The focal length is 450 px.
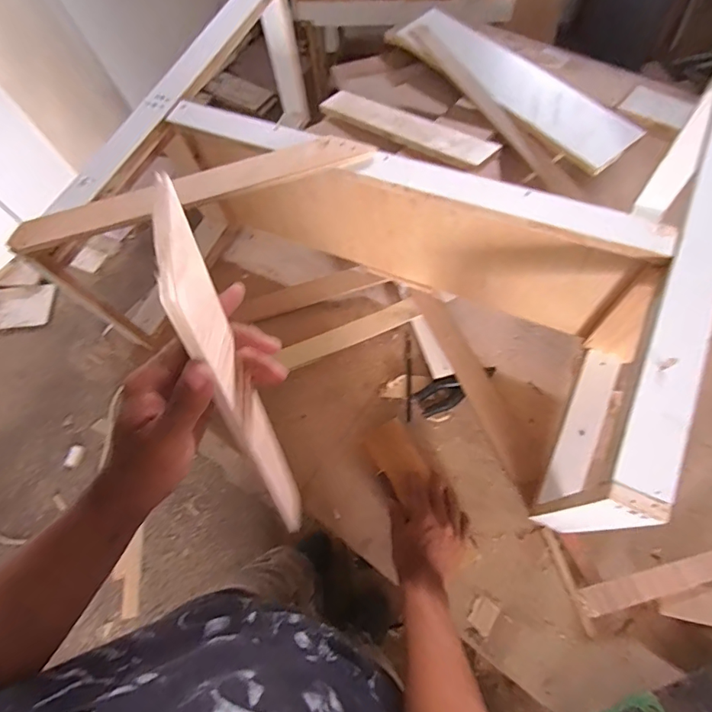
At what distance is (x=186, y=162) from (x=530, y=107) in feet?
2.110

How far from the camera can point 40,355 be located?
1644 mm

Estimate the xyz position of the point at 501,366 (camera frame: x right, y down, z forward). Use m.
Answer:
(0.247, 0.019, 0.769)

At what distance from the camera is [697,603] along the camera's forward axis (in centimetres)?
57.8

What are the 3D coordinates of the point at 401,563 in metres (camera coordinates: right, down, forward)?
(0.060, 0.271, 0.592)

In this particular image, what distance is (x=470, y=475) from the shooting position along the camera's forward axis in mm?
702

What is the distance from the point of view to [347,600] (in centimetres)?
127.6

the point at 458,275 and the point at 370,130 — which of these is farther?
the point at 370,130

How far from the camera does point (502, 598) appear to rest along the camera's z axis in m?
0.624

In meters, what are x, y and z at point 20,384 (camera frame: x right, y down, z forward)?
(-1.191, 0.105, 1.611)

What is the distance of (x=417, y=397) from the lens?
2.460ft

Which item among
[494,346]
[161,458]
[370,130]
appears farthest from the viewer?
[370,130]

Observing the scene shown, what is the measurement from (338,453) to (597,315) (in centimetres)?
43.9

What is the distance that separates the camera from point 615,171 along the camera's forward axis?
0.913 meters

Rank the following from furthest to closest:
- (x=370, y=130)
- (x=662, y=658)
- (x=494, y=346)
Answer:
1. (x=370, y=130)
2. (x=494, y=346)
3. (x=662, y=658)

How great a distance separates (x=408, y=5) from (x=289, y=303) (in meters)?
1.290

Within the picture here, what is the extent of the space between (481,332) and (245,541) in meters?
0.983

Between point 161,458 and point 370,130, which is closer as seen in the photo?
point 161,458

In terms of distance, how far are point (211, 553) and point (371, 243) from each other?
1073 mm

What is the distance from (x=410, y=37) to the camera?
0.974 metres

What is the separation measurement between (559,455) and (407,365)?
0.896ft

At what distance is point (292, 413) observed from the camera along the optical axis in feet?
2.502

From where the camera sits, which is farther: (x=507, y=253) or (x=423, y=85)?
(x=423, y=85)
